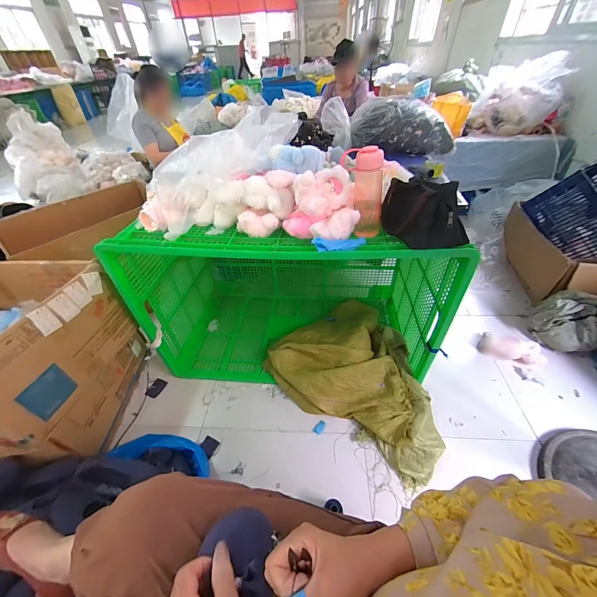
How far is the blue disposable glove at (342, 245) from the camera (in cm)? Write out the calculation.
Edge pixels: (311, 243), (365, 243)
Actual size ~ 14.0 cm
Size in the image = 365 - 311 = 54 px
Focal length ~ 270 px
Distance from the camera = focal length * actual size / size in the image = 270 * 14.0 / 54 = 70.0 cm
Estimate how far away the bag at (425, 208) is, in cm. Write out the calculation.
Edge pixels: (380, 221), (461, 221)
Actual size ~ 20.6 cm
Size in the image = 461 - 380 = 81 px
Distance from the camera = focal length * actual size / size in the image = 270 * 20.6 / 81 = 68.7 cm
